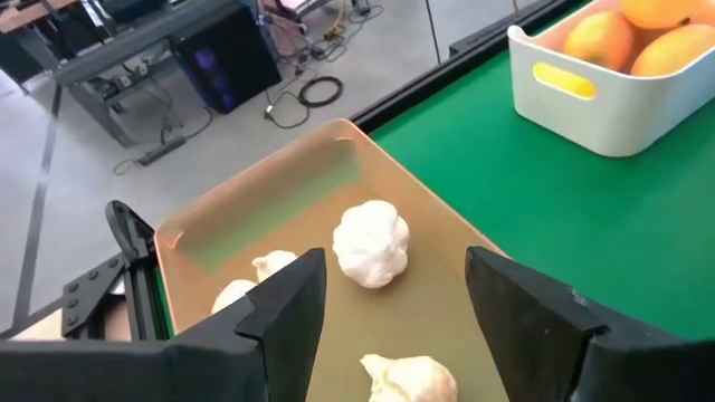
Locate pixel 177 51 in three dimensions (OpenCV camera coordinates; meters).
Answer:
(-1.046, -0.870, 2.050)

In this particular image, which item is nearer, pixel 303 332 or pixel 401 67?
pixel 303 332

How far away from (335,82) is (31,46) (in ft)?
5.768

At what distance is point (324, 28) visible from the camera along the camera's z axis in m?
2.735

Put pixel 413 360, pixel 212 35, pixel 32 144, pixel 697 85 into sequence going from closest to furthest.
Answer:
1. pixel 413 360
2. pixel 697 85
3. pixel 212 35
4. pixel 32 144

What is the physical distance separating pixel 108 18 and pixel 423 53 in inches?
87.43

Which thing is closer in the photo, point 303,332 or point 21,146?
point 303,332

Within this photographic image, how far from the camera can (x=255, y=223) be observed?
0.335m

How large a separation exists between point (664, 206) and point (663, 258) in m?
0.047

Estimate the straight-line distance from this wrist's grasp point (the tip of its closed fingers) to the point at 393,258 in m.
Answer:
0.151

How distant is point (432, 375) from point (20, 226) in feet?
9.092

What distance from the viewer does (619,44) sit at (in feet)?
1.046

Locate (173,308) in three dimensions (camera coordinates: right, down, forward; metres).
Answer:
(-0.121, 0.068, 0.234)

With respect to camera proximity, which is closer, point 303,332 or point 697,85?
point 303,332

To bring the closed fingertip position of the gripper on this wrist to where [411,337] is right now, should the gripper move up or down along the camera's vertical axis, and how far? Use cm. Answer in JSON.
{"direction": "down", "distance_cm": 7.3}

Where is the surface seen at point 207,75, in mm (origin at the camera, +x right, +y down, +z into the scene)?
(-921, -776, 2166)

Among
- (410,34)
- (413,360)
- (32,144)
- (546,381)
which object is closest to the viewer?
(546,381)

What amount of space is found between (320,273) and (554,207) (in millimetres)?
253

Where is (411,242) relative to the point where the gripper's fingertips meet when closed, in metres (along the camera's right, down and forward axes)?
(0.032, 0.013, 0.188)

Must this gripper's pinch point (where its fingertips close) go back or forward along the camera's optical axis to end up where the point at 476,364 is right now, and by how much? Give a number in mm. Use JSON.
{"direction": "forward", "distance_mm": 117}

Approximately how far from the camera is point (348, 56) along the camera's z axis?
2.374m

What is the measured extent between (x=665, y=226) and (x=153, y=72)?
9.749ft

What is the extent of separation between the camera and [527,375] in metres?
0.073

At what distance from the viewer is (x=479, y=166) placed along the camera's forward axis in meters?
0.335

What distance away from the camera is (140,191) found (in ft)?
6.567

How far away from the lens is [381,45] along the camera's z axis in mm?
2343

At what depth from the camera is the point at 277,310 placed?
6.7 centimetres
